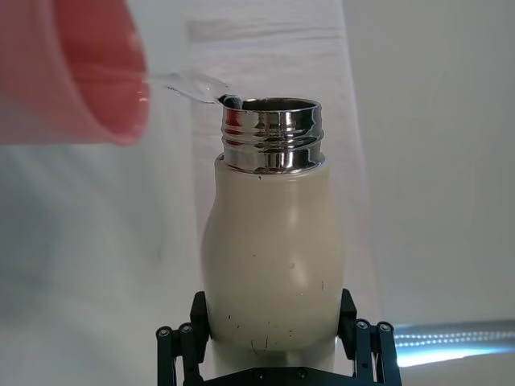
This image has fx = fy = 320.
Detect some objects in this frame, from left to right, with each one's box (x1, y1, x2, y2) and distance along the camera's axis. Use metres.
- pink plastic cup: [0, 0, 149, 146]; 0.142 m
- white cloth: [0, 0, 379, 386]; 0.241 m

